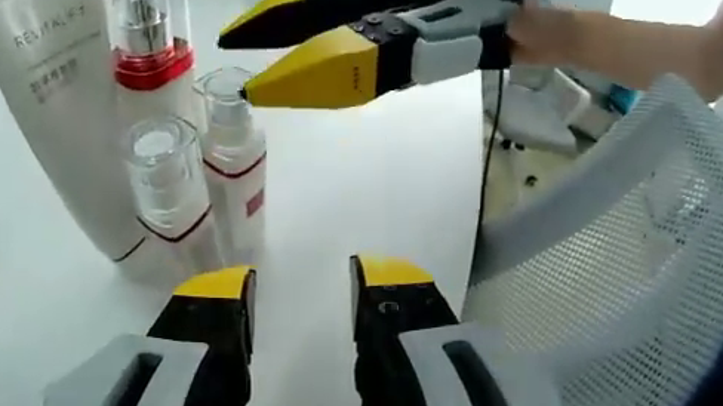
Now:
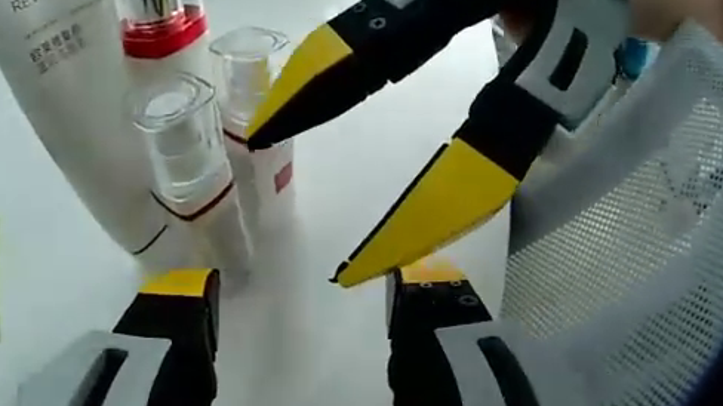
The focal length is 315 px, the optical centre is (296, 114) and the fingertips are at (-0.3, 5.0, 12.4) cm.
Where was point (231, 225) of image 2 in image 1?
[208, 245]
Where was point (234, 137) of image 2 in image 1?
[213, 166]
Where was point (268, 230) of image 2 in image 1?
[241, 248]
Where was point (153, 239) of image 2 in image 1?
[132, 249]
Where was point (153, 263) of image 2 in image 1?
[132, 269]
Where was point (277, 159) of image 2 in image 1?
[248, 187]
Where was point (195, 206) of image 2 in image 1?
[178, 231]
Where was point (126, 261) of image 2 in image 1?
[107, 265]
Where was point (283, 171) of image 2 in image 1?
[256, 197]
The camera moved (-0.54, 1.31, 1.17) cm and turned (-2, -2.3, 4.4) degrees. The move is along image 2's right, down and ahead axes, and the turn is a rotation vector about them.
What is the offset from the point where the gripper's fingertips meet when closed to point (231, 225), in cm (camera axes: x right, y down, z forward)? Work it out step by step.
In image 1: (208, 245)
Lens distortion: too large to triangulate
Depth by eye ≈ 13.1 cm
Right of the camera ≈ -2.9 cm
Down from the camera ≈ 4.9 cm
From the fingertips = (right, down, depth) − fingertips = (-2.9, 4.9, 13.1) − (-0.3, 5.0, 12.4) = (-2.6, -0.1, 0.7) cm
Between the fingers? maybe
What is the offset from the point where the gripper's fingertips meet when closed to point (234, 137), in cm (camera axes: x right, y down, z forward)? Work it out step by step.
In image 1: (213, 166)
Lens distortion: too large to triangulate
Depth by eye ≈ 13.4 cm
Right of the camera = (x − centre x) × depth ÷ focal length = (234 − 296) × 13.4 ÷ 315 = -2.6 cm
Down from the camera = (y − centre y) × depth ÷ focal length = (137 − 114) × 13.4 ÷ 315 = 1.0 cm
From the fingertips = (right, down, depth) − fingertips = (-2.6, 1.0, 13.4) − (-0.3, 5.0, 12.4) = (-2.3, -4.0, 1.0) cm
Between the fingers? no
